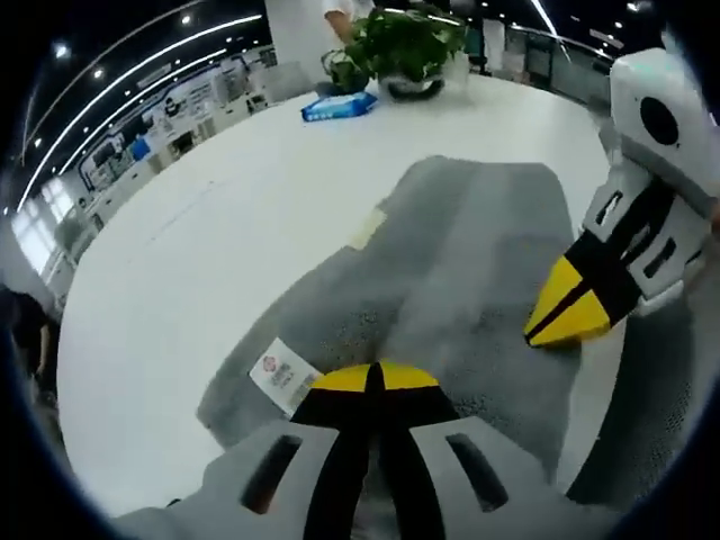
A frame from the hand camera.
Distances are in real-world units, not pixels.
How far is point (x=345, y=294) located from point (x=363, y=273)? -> 1.9 centimetres
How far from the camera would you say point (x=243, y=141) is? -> 51.0 centimetres
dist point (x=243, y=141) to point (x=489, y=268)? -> 64.0 centimetres
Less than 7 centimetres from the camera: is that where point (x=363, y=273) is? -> no
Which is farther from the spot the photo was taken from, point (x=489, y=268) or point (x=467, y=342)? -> point (x=489, y=268)
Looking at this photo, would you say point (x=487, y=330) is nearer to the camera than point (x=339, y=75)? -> yes
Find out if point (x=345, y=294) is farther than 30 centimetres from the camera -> no
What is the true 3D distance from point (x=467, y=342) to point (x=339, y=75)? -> 66.5 centimetres
